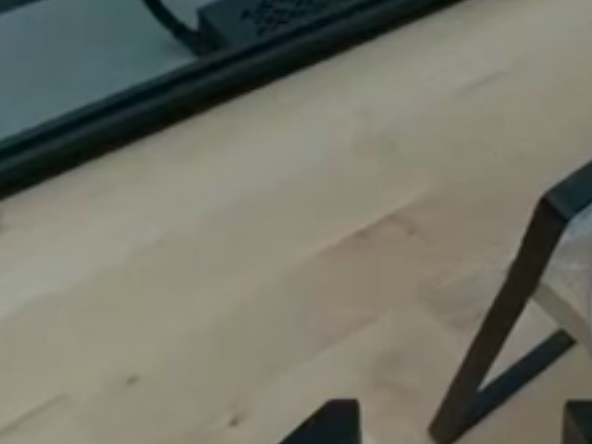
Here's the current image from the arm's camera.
**Question:** Depth of the spot at pixel <146, 146> from the viewer? Use a full sentence.
**Answer:** From where the picture was taken, the spot at pixel <146, 146> is about 47.5 cm away.

**Question:** Tell me how far into the scene the spot at pixel <260, 212> sits, measured from the camera. Use a full sentence.
**Answer:** Along the camera's viewing axis, the spot at pixel <260, 212> is 45.3 cm out.

**Question:** the spot at pixel <492, 284> or the spot at pixel <151, 14> nearer to camera
Use a full sentence.
**Answer:** Looking at the spot at pixel <492, 284> and the spot at pixel <151, 14>, what sits nearer the lens is the spot at pixel <492, 284>.

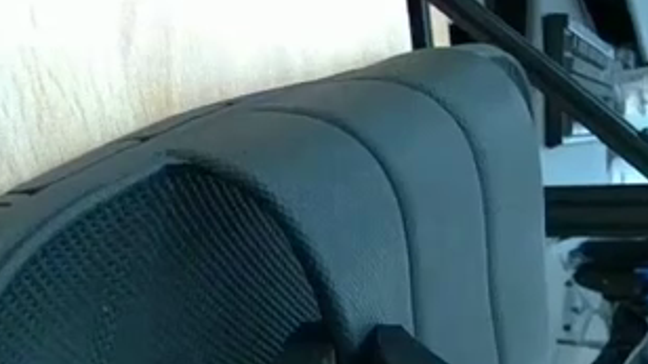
**Question:** Depth of the spot at pixel <257, 64> from the viewer? Use a full sentence.
**Answer:** From where the picture was taken, the spot at pixel <257, 64> is about 16.3 cm away.

**Question:** Tell me how far into the scene the spot at pixel <247, 272> sits, measured from the camera. Use a full sentence.
**Answer:** Along the camera's viewing axis, the spot at pixel <247, 272> is 10.3 cm out.

**Question:** the spot at pixel <613, 114> or the spot at pixel <76, 163> nearer to camera
Use a full sentence.
**Answer:** Looking at the spot at pixel <613, 114> and the spot at pixel <76, 163>, what sits nearer the lens is the spot at pixel <76, 163>.

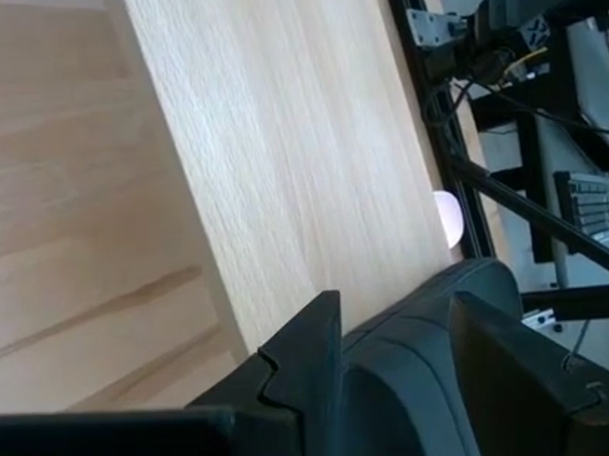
**Question:** Depth of the spot at pixel <110, 337> from the viewer? Use a full sentence.
**Answer:** From where the picture was taken, the spot at pixel <110, 337> is about 31.4 cm away.

**Question:** Tell me how far into the scene the spot at pixel <117, 106> sits, measured from the camera. Use a full sentence.
**Answer:** Along the camera's viewing axis, the spot at pixel <117, 106> is 34.3 cm out.

**Question:** the spot at pixel <532, 11> or the spot at pixel <256, 106> nearer to camera
Use a full sentence.
**Answer:** Looking at the spot at pixel <532, 11> and the spot at pixel <256, 106>, what sits nearer the lens is the spot at pixel <256, 106>.

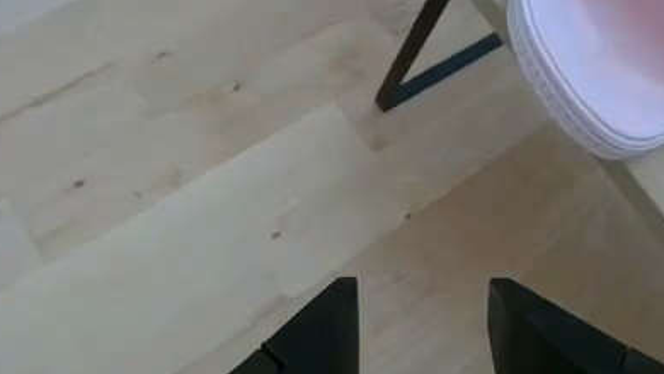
**Question:** Depth of the spot at pixel <588, 198> from the viewer? Use a full sentence.
**Answer:** From where the picture was taken, the spot at pixel <588, 198> is about 37.7 cm away.

**Question:** Tell me how far into the scene the spot at pixel <584, 99> sits, measured from the camera. Use a full sentence.
**Answer:** Along the camera's viewing axis, the spot at pixel <584, 99> is 19.4 cm out.

